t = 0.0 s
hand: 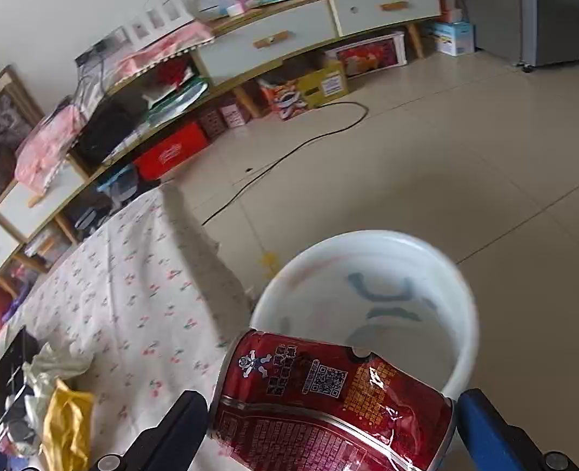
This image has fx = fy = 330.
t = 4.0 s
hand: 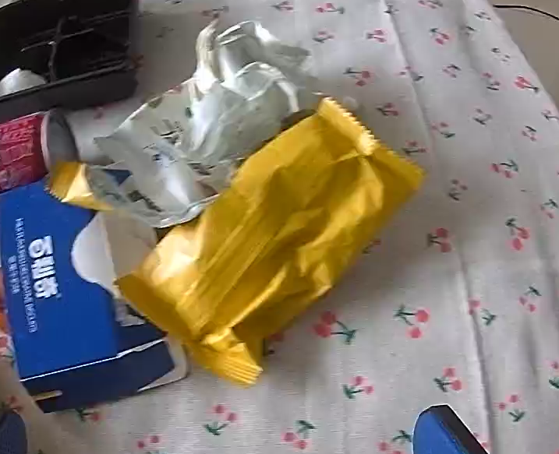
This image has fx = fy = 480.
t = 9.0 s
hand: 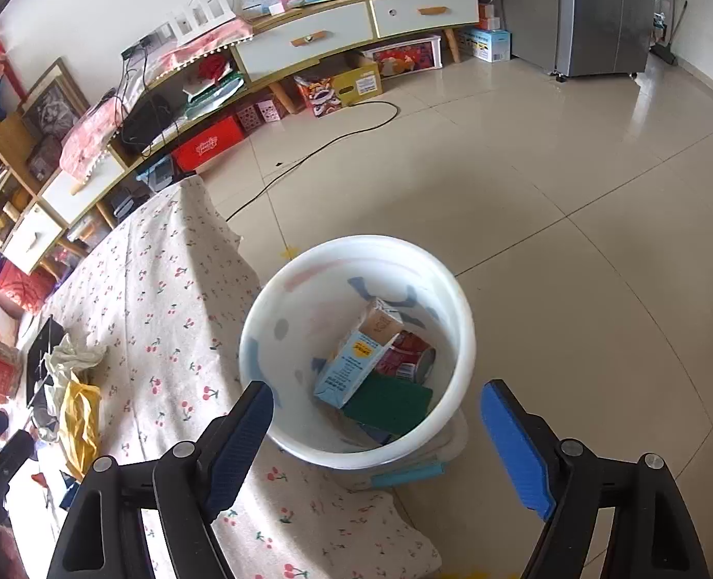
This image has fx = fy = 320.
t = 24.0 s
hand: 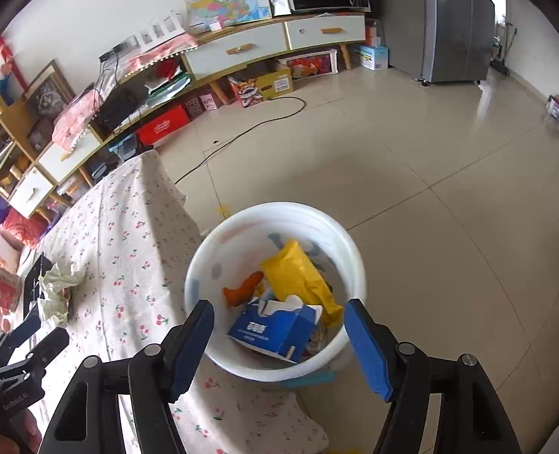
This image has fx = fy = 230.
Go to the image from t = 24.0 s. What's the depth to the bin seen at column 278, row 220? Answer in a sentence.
The depth is 11.0in.
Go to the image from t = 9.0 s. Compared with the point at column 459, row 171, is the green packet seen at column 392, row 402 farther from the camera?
no
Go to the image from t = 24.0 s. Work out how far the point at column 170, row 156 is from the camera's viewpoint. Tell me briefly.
36.9in from the camera.
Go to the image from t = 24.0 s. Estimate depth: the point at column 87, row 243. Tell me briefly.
Around 11.7in.
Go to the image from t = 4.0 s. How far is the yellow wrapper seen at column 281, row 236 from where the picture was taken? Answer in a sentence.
Its depth is about 7.6in.
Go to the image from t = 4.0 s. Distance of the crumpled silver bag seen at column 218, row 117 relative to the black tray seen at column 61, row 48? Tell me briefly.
roughly 6.2in
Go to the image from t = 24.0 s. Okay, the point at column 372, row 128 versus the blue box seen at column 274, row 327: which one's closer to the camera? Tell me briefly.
the blue box seen at column 274, row 327
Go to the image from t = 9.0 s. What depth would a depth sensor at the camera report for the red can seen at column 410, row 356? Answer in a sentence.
That's 14.0in.
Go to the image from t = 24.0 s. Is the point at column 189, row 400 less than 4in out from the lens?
no
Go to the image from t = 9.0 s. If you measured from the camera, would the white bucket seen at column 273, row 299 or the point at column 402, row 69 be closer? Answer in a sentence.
Pretty sure it's the white bucket seen at column 273, row 299.
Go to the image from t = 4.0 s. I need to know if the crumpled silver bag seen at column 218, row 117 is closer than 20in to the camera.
yes
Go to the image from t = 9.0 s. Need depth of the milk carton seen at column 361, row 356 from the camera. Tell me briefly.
Estimated at 12.3in.
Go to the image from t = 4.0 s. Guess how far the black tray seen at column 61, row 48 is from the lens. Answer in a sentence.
I'd estimate 10.8in.
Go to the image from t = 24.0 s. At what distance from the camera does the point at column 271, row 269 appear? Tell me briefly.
Estimated at 11.3in.
